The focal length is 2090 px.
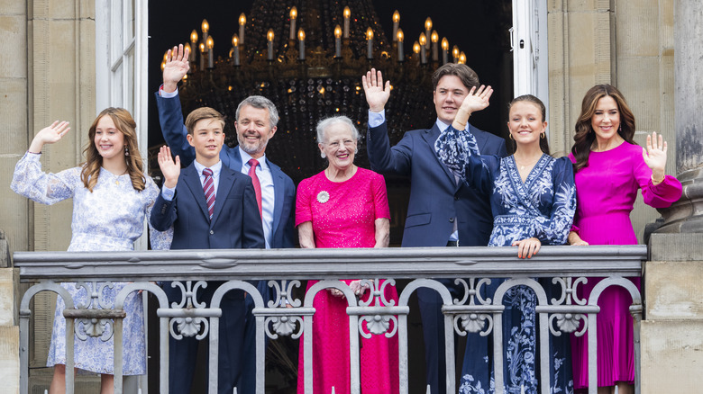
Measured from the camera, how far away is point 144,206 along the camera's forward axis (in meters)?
10.8

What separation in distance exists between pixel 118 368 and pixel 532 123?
2.40m

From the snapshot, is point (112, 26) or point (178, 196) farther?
point (112, 26)

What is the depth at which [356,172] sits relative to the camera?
1130 centimetres

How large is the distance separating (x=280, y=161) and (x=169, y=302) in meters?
9.52

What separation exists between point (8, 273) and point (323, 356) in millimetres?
1821

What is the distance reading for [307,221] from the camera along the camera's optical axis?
1117 centimetres

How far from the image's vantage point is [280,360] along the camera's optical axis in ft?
63.2

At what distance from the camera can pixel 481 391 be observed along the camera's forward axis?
10.2 metres

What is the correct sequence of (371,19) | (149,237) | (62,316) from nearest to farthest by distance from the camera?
1. (62,316)
2. (149,237)
3. (371,19)

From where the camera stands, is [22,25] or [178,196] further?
[22,25]

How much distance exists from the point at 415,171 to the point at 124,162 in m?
1.55

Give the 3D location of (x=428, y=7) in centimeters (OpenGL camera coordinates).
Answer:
(81, 199, -2192)

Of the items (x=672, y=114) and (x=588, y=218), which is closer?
(x=588, y=218)

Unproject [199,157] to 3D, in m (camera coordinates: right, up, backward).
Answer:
(-0.81, 0.21, -11.10)

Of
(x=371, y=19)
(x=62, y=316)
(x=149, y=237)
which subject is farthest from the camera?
(x=371, y=19)

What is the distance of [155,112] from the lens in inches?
842

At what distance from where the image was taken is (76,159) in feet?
44.5

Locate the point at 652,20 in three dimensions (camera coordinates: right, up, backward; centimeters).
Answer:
(199, 117, -1376)

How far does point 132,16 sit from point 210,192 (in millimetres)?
2559

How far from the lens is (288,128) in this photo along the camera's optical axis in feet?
64.4

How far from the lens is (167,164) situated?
1037cm

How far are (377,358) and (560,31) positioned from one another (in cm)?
370
